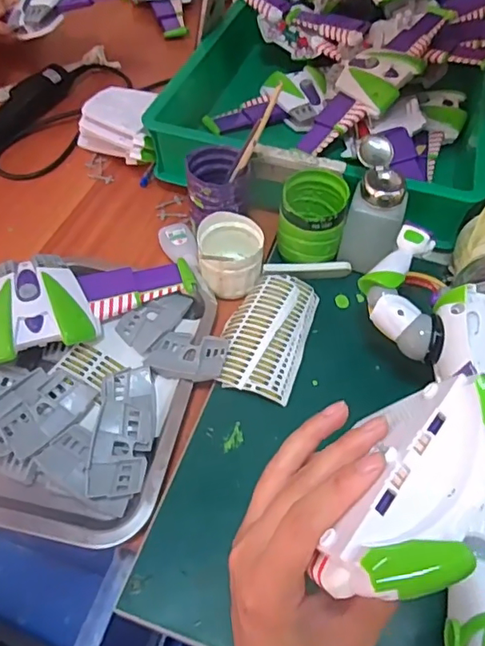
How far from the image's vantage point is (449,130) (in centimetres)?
63.6

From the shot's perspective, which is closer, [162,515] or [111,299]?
[162,515]

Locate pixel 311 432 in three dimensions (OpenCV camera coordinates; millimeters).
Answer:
(34, 53, 256)

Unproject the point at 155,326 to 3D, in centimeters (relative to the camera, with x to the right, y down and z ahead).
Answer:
(-8.1, 0.3, 49.6)

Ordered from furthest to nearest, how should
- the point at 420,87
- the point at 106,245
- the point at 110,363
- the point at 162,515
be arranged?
the point at 420,87 → the point at 106,245 → the point at 110,363 → the point at 162,515

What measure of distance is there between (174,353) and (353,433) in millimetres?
262

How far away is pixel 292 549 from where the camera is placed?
21.5 centimetres

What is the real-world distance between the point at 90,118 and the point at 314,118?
0.274 metres

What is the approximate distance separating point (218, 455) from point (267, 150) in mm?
300

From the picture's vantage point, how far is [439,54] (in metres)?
0.644

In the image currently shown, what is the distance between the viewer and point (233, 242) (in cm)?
53.5

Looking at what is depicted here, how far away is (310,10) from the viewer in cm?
74.7

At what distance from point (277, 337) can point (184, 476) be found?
0.140 meters

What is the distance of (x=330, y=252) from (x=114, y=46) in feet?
1.876

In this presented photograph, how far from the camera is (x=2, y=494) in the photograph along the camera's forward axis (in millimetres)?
421

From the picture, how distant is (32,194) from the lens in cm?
61.2

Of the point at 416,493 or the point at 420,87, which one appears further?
the point at 420,87

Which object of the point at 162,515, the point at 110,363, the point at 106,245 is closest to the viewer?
the point at 162,515

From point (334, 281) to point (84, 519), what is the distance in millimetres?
307

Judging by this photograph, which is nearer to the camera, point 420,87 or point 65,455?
point 65,455

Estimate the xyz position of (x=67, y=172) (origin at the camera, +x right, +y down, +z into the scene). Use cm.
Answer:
(-21.0, -18.2, 63.2)

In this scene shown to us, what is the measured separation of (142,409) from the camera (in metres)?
0.440

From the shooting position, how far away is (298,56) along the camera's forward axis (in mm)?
721
